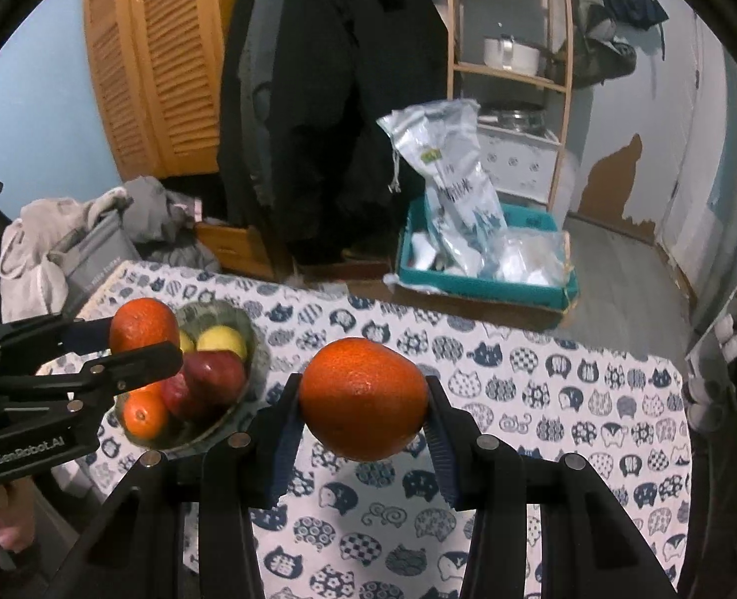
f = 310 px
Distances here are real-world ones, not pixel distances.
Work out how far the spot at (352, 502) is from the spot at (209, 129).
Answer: ~90 cm
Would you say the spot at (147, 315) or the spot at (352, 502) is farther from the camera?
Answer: the spot at (352, 502)
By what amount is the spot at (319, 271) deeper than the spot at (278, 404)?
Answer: ~80 cm
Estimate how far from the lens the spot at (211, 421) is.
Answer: ~33 cm
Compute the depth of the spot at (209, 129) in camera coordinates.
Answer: ~67 cm
